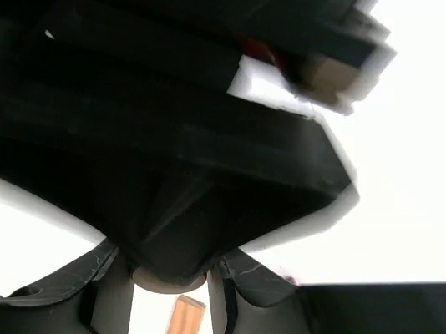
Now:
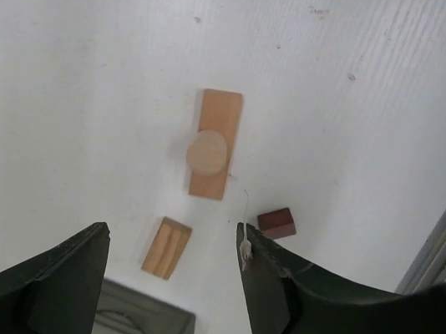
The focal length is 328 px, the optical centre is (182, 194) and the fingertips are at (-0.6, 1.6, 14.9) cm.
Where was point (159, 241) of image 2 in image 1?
[176, 317]
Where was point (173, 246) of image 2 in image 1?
[189, 322]
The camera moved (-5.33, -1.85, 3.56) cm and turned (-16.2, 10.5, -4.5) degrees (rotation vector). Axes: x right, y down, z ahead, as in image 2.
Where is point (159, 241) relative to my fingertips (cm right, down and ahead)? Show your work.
Match in image 1: (176, 317)
Lens distortion: small
Without the rotation = (176, 317) rotated by (16.2, -10.5, 4.5) degrees = (111, 217)
Disparity in x = 111 − 159 = -48 px
Pixels from centre = 111 − 182 = -71 px
Depth = (focal length × move right − pixels from centre × move ahead) ÷ disparity = (328 × (-5.33) − (-71) × 3.56) ÷ (-48) = (-1748.24 − (-252.76)) ÷ (-48) = -1495.48 ÷ (-48) = 31.2 cm
Right of the camera = (x − centre x) × depth ÷ focal length = (159 − 182) × 31.2 ÷ 328 = -2.2 cm
Down from the camera = (y − centre y) × depth ÷ focal length = (241 − 194) × 31.2 ÷ 328 = 4.5 cm
Offset = (right, down, depth) − fingertips = (-2.2, 4.5, 31.2) − (-0.6, 1.6, 14.9) = (-1.6, 2.9, 16.3) cm
If I closed now, would that point be between the fingertips? no
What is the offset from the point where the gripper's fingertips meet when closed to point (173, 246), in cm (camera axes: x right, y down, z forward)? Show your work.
Match in image 1: (189, 322)
Lens distortion: small
Without the rotation = (189, 322) rotated by (16.2, -10.5, 4.5) degrees = (124, 222)
Disparity in x = 124 − 173 = -49 px
Pixels from centre = 124 − 182 = -58 px
Depth = (focal length × move right − pixels from centre × move ahead) ÷ disparity = (328 × (-5.33) − (-58) × 3.56) ÷ (-49) = (-1748.24 − (-206.48)) ÷ (-49) = -1541.76 ÷ (-49) = 31.5 cm
Right of the camera = (x − centre x) × depth ÷ focal length = (173 − 182) × 31.5 ÷ 328 = -0.9 cm
Down from the camera = (y − centre y) × depth ÷ focal length = (246 − 194) × 31.5 ÷ 328 = 5.0 cm
Offset = (right, down, depth) − fingertips = (-0.9, 5.0, 31.5) − (-0.6, 1.6, 14.9) = (-0.3, 3.4, 16.6) cm
If I closed now, would that point be between the fingertips? no
